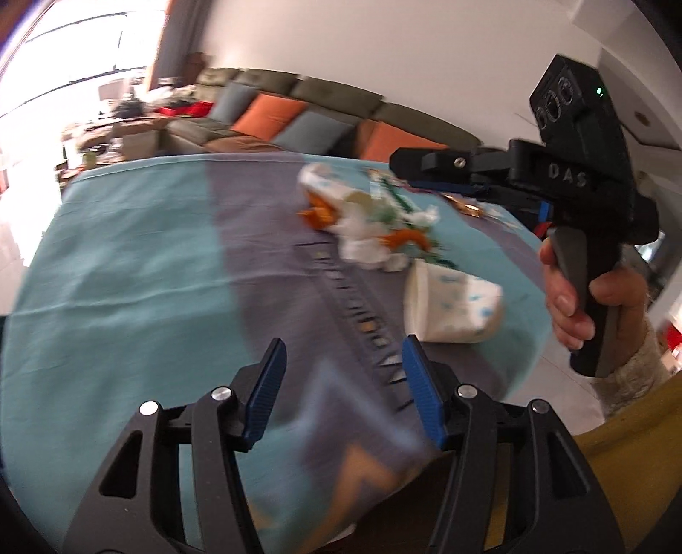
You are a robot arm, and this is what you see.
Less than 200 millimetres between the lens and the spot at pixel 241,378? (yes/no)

Yes.

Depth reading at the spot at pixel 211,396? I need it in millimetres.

71

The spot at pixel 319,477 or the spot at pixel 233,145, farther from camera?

spot at pixel 233,145

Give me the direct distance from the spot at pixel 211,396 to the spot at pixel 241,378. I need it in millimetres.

16

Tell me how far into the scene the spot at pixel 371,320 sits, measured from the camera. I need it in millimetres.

189

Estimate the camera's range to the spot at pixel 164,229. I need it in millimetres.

191

